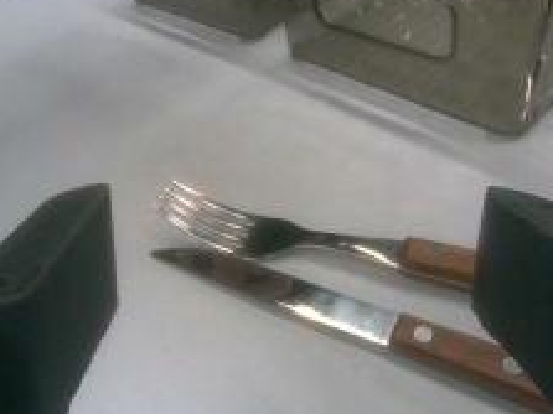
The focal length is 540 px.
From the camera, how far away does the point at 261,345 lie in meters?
0.197

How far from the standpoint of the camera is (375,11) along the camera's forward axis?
0.258 metres

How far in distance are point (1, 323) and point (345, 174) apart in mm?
202

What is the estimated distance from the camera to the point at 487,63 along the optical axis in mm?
232

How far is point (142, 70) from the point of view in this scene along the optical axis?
351 millimetres

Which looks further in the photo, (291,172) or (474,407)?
(291,172)

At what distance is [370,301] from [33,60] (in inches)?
12.40

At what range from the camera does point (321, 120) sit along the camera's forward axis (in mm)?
285

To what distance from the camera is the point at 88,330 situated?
85mm

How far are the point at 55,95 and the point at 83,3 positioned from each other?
14.4cm

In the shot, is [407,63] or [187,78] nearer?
[407,63]

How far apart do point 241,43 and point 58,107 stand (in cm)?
12.7

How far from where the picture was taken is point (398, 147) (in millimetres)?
260

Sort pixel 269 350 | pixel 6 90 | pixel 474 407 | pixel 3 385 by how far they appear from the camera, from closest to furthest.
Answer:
pixel 3 385, pixel 474 407, pixel 269 350, pixel 6 90

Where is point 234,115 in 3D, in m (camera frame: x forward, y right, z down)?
(0.299, -0.024, -0.051)

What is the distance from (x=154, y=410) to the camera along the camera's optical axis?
185 millimetres

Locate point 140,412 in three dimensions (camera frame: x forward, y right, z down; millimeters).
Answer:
(185, -47, 70)

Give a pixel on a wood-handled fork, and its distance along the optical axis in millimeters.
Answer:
(278, 239), 227 millimeters
